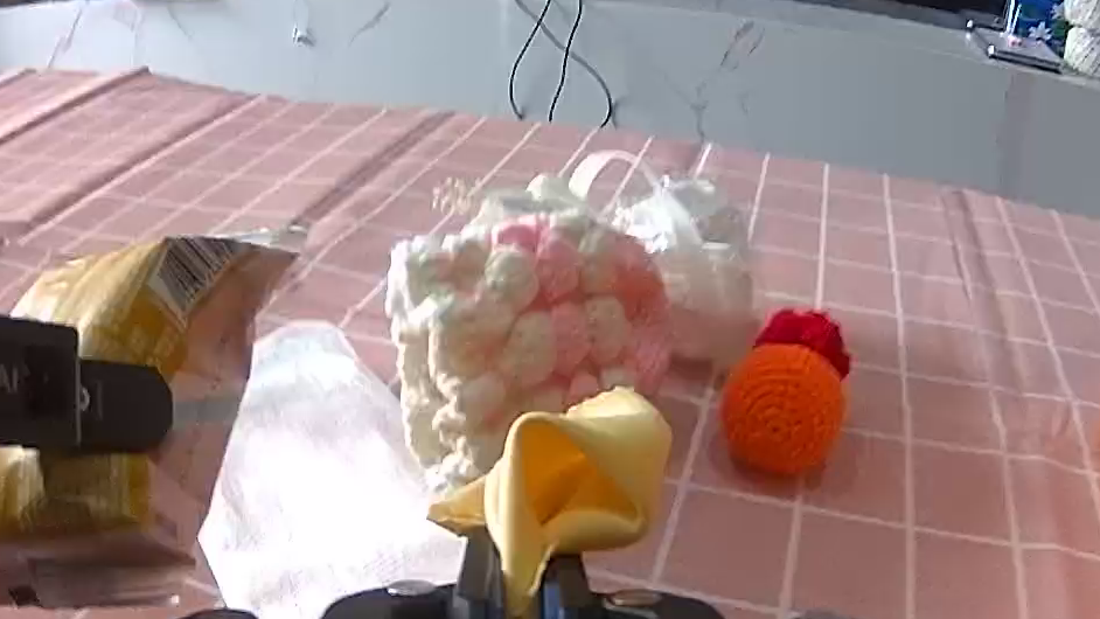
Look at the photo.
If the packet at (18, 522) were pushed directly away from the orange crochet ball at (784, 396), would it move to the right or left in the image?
left
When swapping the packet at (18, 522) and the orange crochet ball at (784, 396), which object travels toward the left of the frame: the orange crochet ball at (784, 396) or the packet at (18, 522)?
the orange crochet ball
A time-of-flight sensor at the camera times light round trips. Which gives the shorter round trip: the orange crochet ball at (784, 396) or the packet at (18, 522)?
the packet
